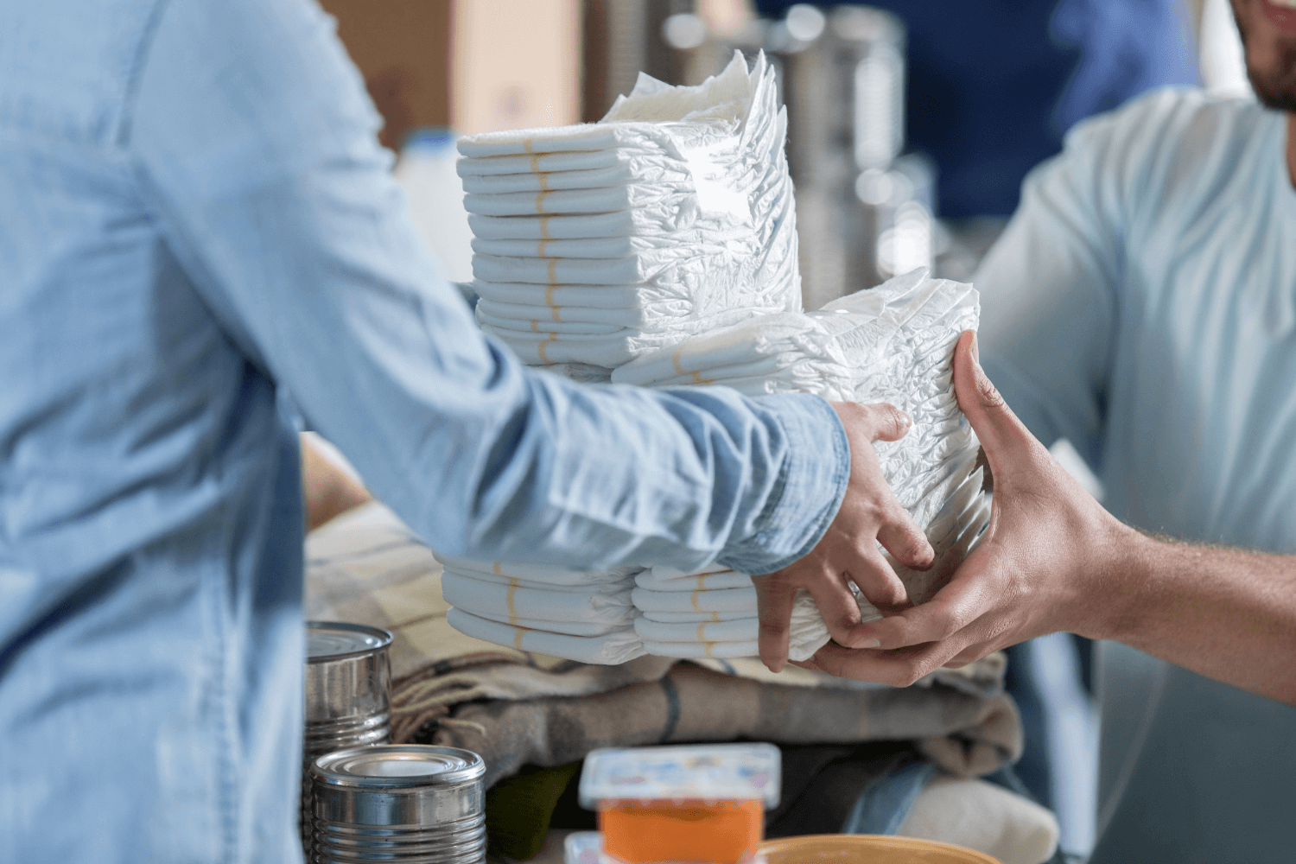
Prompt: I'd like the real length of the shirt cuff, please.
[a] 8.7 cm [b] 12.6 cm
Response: a

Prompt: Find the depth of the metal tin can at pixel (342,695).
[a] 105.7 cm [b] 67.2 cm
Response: a

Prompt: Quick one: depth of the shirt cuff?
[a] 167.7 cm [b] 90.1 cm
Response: b

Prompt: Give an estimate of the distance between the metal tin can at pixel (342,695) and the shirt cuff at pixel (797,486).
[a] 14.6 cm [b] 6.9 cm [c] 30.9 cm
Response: c

